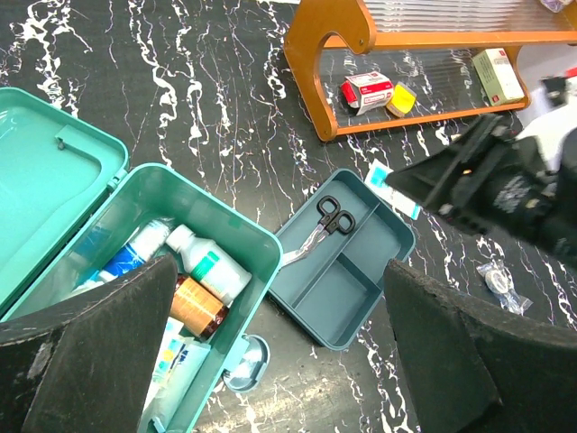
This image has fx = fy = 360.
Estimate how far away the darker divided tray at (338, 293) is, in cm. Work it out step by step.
Real size ≈ 15.8 cm
Edge pixels: (292, 217), (380, 299)
Size in pixels = sqrt((380 - 292)^2 + (299 - 217)^2) = 120 px
Distance from the camera = focal length * real size / size in pixels = 360 * 15.8 / 120 = 47.4 cm
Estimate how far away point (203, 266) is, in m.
0.380
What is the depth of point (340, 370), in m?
0.437
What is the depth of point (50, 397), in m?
0.071
